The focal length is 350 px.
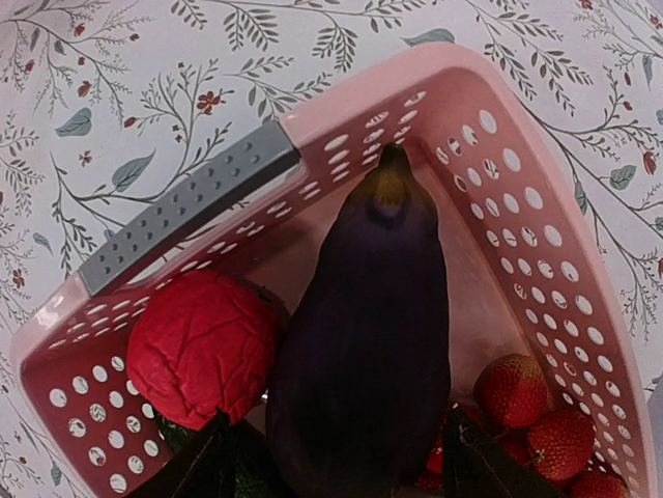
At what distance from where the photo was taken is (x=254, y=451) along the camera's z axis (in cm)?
14.6

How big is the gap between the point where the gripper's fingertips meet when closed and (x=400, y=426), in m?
0.024

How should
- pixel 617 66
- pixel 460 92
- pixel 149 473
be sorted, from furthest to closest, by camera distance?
pixel 617 66 → pixel 149 473 → pixel 460 92

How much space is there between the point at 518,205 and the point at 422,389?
73mm

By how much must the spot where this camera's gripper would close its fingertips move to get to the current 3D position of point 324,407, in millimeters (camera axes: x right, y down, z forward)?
(-4, 0, 15)

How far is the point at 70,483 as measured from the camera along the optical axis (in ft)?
0.593

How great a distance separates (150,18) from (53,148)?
0.106 meters

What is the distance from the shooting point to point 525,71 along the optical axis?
172 mm

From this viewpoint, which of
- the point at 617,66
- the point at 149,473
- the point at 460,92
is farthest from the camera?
the point at 617,66

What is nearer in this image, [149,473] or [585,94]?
[149,473]

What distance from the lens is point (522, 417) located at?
0.139 meters

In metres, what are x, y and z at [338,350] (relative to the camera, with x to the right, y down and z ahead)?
(0.002, 0.033, 0.111)

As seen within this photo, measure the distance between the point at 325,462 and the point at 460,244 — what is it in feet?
0.391

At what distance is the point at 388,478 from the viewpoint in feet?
0.340

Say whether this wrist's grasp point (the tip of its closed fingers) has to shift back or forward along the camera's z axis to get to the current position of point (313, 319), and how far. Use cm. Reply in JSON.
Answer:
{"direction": "forward", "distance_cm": 2.7}

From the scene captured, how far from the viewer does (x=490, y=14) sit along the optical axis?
0.171m

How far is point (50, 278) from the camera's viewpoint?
0.582 feet

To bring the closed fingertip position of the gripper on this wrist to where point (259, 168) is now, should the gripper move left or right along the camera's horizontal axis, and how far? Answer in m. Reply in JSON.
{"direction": "left", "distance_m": 0.021}

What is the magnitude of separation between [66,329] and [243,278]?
0.294 ft

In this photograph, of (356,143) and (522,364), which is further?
(522,364)

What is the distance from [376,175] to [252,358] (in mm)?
82

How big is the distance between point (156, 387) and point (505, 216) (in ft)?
0.485

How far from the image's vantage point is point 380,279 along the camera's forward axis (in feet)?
0.375

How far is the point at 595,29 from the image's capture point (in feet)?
0.559

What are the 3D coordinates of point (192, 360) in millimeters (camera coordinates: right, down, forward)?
(-49, 40, 112)

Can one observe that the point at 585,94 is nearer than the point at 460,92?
No

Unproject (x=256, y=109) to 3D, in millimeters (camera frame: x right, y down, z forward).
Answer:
(-40, -72, 174)
